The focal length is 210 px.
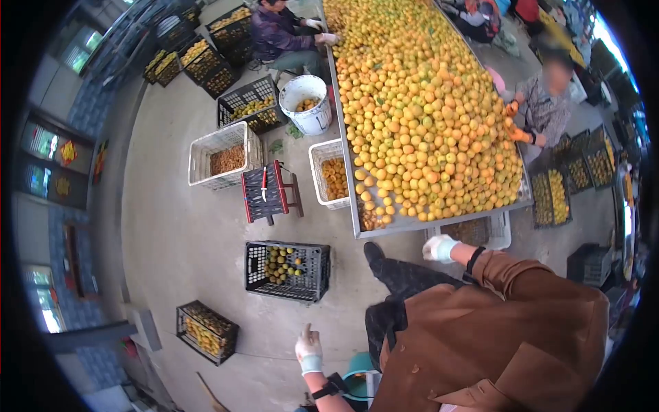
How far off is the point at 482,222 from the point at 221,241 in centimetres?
182.9

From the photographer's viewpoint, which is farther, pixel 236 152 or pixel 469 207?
pixel 236 152

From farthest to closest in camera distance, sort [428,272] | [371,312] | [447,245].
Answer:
1. [371,312]
2. [428,272]
3. [447,245]

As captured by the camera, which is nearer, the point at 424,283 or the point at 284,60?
the point at 424,283

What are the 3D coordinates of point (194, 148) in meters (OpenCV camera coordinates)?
(-1.012, -0.347, 1.258)

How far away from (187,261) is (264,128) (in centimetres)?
122.6

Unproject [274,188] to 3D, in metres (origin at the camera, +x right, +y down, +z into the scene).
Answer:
(-0.328, -0.041, 1.138)

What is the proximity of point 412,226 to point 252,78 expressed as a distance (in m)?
1.45

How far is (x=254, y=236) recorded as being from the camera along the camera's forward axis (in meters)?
1.34

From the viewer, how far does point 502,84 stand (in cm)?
123.5

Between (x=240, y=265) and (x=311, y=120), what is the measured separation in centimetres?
106.4

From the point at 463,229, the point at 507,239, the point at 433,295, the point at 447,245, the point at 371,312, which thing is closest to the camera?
the point at 433,295

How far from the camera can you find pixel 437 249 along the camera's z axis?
1.748 ft

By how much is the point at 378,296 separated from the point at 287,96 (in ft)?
4.57

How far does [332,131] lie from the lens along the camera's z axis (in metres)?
1.48

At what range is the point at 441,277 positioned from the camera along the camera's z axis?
0.52m

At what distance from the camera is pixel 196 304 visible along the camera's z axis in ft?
4.07

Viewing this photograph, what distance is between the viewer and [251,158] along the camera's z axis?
128.5 cm

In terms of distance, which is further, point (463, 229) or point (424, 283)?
point (463, 229)

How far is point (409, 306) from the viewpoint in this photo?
478mm

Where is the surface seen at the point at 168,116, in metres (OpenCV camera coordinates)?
(-1.536, -0.736, 1.410)

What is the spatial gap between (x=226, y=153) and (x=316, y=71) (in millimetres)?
907

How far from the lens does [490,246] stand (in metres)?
1.06
